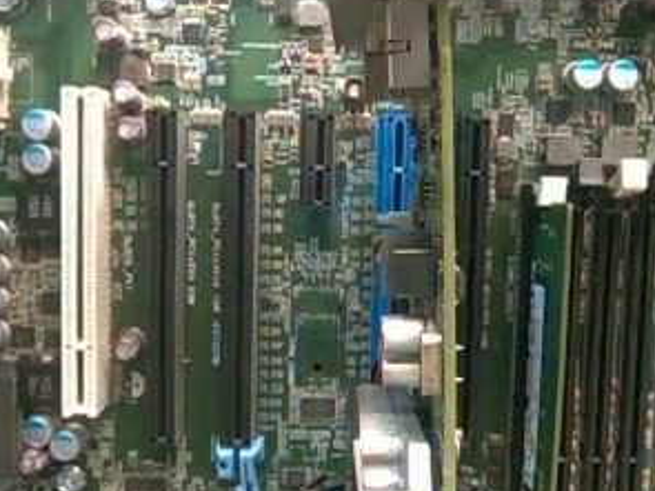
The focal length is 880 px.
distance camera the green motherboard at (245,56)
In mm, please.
235 millimeters
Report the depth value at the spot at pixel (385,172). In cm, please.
22.9 centimeters
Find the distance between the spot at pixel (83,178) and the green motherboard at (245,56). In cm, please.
5.3 centimeters
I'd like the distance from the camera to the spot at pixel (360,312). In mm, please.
240 millimeters
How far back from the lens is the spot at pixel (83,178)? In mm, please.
226 millimeters
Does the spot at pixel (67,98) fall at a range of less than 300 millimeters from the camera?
yep
